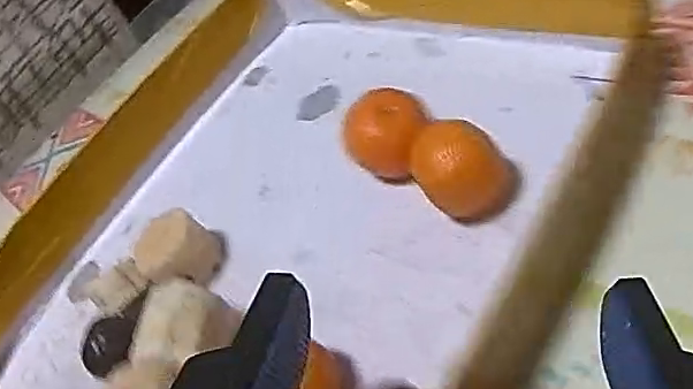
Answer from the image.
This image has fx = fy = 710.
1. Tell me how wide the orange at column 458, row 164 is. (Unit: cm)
approx. 4.1cm
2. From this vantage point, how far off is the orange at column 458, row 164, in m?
approx. 0.249m
